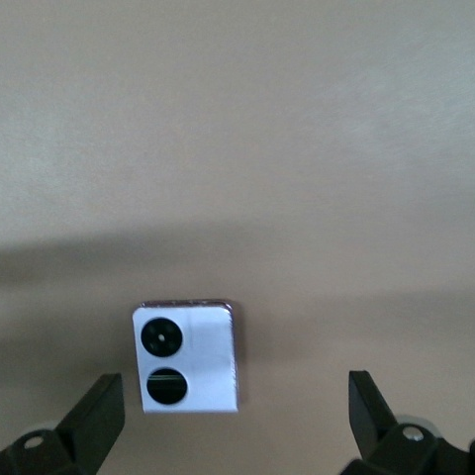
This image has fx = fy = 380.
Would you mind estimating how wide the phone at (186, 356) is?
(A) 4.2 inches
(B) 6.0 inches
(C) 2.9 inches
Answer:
C
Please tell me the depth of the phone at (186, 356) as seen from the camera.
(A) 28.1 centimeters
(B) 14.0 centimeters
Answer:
A
